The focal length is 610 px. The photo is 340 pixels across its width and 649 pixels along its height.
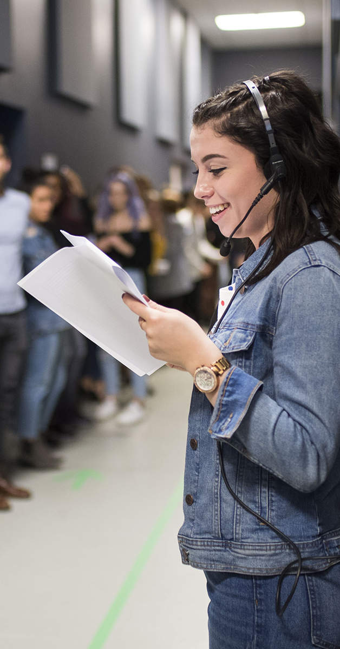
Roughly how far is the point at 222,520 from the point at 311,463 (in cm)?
19

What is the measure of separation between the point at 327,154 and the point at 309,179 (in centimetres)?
5

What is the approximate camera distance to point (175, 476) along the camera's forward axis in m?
3.62

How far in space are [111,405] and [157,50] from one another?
6.71 m

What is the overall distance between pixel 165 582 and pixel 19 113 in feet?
13.2

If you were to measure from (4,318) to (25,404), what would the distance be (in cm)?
64

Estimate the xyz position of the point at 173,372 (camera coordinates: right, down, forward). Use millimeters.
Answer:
(37, 514, 6449)

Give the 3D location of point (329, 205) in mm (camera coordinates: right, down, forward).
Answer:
(248, -185, 947)

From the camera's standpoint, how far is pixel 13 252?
3.28 m

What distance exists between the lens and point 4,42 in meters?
4.43

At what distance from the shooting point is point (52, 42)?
5.61m

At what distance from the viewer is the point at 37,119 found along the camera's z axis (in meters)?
5.36

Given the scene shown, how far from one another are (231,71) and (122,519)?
12.1 m

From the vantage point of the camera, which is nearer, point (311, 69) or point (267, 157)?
point (267, 157)

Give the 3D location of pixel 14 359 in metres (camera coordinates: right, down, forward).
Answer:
(-0.86, 0.19, 3.39)

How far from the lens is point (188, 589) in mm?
2486

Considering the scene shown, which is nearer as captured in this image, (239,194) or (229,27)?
(239,194)

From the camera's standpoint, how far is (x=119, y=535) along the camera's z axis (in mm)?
2908

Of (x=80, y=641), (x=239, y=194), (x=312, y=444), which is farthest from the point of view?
(x=80, y=641)

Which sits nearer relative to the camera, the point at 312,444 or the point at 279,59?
the point at 312,444

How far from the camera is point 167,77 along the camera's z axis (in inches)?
385

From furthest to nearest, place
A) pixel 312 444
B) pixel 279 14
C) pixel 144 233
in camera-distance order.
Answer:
pixel 279 14 → pixel 144 233 → pixel 312 444

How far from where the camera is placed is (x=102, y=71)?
7.03 m
